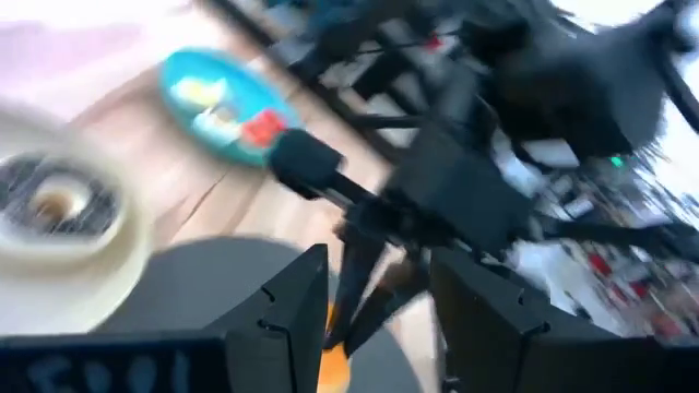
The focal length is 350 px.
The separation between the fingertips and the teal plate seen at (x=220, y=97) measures 40.0 cm.
